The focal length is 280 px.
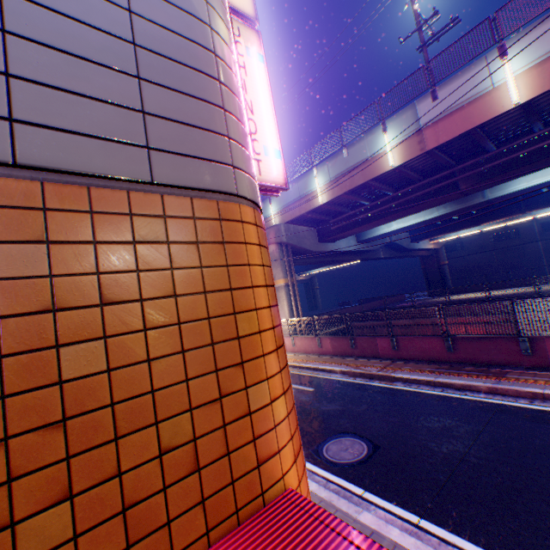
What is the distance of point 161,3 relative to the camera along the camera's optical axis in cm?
229

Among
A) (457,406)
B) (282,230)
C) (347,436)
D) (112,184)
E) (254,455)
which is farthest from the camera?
(282,230)

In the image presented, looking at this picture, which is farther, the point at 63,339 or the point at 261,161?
the point at 261,161

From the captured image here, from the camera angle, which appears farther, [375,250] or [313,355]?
[375,250]

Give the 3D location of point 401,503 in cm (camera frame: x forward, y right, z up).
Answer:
(473, 218, -392)

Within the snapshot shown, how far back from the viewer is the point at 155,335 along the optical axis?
1809mm

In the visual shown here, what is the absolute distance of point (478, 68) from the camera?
444 inches

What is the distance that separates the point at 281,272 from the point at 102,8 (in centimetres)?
1906

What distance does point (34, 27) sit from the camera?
1.70m

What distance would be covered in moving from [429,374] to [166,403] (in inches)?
424

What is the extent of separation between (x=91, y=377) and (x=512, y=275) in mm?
55905

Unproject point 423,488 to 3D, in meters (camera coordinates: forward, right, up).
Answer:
(4.98, 2.68, -3.86)

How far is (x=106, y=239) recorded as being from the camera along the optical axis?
173 centimetres

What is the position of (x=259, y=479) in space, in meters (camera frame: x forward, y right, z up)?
(2.08, -0.12, -1.54)

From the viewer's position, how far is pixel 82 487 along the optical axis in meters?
1.46

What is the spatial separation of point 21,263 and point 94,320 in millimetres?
466

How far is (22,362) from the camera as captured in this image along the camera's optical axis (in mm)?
1403

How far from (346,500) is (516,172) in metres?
16.6

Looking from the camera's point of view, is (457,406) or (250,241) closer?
(250,241)

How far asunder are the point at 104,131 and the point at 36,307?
119cm

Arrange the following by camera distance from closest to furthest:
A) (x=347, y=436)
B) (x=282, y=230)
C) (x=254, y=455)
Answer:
(x=254, y=455)
(x=347, y=436)
(x=282, y=230)

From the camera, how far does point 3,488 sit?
129cm

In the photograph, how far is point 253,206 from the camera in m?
2.70
